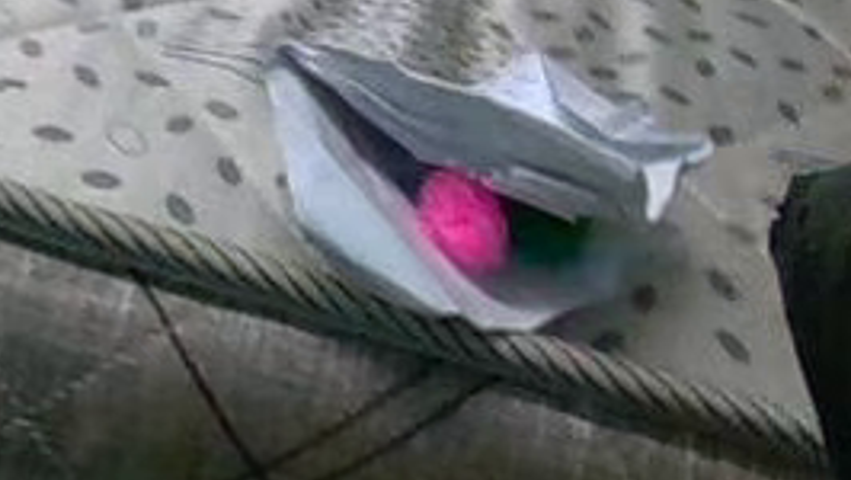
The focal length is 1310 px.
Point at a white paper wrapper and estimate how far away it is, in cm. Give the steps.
Position in the image: (564, 148)
Opposite edges: (290, 182), (671, 198)
Span in the image = sqrt((671 - 290)**2 + (198 - 182)**2) = 381 px
Actual span ~ 7.4 cm
Distance from the camera = focal length * actual span / span in the image = 1310 * 7.4 / 381 = 25.4 cm
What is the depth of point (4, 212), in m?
0.268
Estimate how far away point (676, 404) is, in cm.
25.9
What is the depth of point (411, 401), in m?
0.262
